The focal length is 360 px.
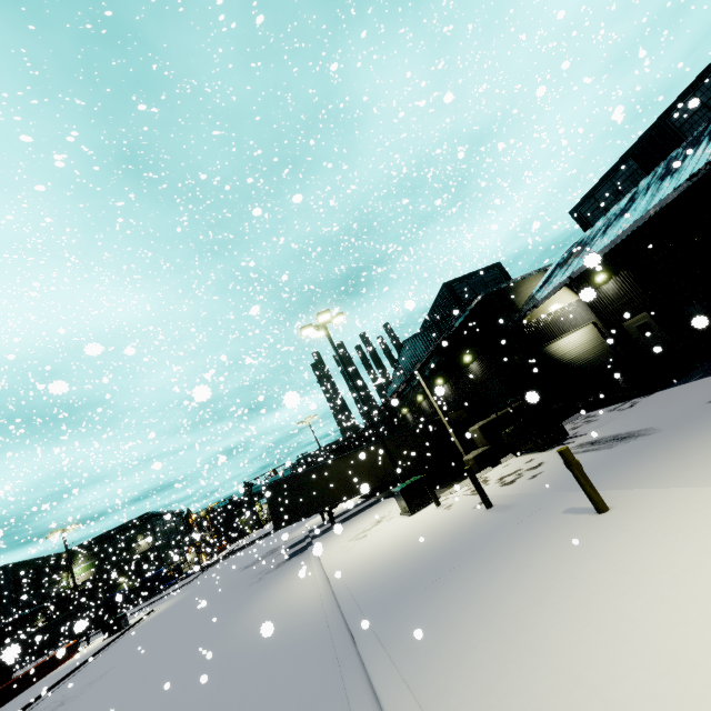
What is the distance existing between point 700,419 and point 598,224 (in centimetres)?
1359

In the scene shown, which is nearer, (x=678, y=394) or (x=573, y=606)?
(x=573, y=606)

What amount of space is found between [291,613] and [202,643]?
4732 mm

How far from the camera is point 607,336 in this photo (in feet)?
68.0

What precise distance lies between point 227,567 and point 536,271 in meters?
42.1

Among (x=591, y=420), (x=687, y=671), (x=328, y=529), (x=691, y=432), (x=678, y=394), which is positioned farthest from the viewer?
(x=328, y=529)

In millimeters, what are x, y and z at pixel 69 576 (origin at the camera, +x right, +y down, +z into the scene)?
(-56781, 43771, 70562)

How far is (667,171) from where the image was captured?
13641 mm

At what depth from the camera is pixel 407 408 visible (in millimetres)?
37156

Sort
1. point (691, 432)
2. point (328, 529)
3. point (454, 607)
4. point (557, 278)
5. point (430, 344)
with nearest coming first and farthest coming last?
point (454, 607) < point (691, 432) < point (557, 278) < point (328, 529) < point (430, 344)

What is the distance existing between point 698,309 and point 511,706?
814 inches

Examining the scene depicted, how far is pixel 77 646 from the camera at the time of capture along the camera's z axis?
28688 mm

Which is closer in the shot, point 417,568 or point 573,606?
point 573,606

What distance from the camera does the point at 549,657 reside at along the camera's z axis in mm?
3635

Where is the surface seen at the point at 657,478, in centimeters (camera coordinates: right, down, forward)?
(565, 230, 666)

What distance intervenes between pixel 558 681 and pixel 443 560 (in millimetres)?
4613

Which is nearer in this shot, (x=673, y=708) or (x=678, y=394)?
(x=673, y=708)

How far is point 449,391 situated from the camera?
92.0 ft

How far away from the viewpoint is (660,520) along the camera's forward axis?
497 centimetres

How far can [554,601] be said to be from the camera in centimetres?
444

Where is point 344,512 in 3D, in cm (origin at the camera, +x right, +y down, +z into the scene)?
(-84, 1246, 2819)

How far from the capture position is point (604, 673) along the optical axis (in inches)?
123

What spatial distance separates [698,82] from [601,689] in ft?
78.7
